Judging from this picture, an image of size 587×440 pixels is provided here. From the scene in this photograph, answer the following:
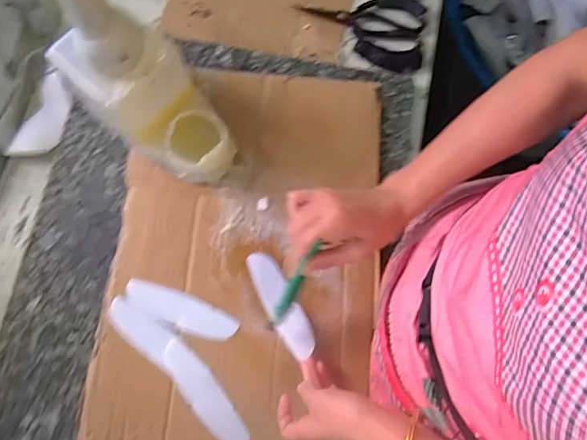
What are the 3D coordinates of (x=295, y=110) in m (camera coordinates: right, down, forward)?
(0.003, -0.145, 0.653)

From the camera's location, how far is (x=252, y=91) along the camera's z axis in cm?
65.1

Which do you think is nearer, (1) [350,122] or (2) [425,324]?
(2) [425,324]

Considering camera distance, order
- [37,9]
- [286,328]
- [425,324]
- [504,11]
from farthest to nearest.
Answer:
[504,11] → [37,9] → [286,328] → [425,324]

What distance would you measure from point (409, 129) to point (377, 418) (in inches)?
14.98

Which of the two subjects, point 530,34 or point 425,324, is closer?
point 425,324

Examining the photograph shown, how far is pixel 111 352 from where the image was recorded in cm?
56.0

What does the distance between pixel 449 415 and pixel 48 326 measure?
17.68 inches

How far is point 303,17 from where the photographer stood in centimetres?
71.7

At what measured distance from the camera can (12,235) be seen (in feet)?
2.020

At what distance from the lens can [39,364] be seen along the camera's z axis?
22.34 inches

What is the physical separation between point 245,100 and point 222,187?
0.400 ft

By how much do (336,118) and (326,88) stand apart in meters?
0.044

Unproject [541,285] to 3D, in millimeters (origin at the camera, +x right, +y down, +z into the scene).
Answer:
(131, 34, 263)

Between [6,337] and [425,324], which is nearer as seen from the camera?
[425,324]

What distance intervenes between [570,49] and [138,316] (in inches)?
19.91

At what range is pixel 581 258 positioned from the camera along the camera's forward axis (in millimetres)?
242

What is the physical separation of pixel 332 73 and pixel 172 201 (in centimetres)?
28.1

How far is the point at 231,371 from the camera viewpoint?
566 mm

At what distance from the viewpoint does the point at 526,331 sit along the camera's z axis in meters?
0.273

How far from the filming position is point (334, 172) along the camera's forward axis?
2.090 ft

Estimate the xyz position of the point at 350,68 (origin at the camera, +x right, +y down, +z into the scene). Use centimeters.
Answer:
(8.0, -21.3, 68.5)

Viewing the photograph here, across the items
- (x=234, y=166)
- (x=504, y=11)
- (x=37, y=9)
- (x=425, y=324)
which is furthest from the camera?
(x=504, y=11)
